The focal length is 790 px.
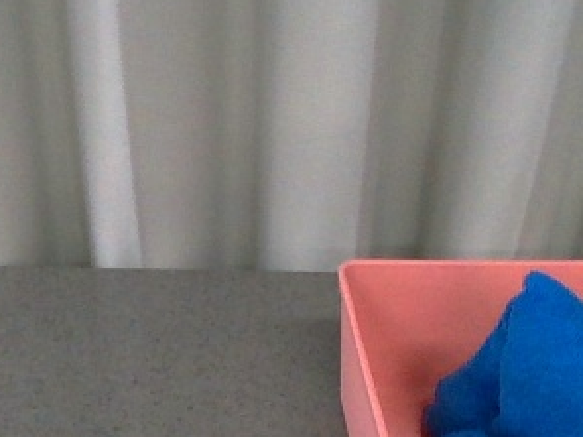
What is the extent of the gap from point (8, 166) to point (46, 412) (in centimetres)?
24.6

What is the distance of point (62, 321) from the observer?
626mm

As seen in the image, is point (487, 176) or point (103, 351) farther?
point (487, 176)

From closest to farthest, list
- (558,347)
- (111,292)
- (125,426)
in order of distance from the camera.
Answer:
(558,347) < (125,426) < (111,292)

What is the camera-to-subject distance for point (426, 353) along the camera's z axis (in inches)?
22.11

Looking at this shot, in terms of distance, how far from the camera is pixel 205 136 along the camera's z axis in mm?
674

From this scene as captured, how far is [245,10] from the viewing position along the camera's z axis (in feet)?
2.087

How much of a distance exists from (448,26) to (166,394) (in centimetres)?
36.9

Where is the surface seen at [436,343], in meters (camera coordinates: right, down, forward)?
(0.101, 0.088, 0.559)

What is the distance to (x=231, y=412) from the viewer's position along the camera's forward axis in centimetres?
53.9

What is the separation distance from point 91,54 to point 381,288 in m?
0.291

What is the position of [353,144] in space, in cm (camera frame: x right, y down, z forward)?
(5.0, -6.1, 66.3)

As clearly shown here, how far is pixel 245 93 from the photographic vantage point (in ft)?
2.201

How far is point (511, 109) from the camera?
0.653 metres

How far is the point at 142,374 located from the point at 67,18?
28.7 centimetres

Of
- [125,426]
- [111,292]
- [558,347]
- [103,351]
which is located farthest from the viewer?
[111,292]

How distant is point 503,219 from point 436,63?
0.148 m

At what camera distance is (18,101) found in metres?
0.654

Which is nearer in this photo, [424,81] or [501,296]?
[501,296]

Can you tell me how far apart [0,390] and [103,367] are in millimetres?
76

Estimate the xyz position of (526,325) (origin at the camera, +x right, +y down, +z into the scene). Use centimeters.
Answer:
(12.0, 5.6, 41.3)

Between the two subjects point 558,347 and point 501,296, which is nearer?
point 558,347

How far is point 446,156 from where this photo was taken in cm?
70.8
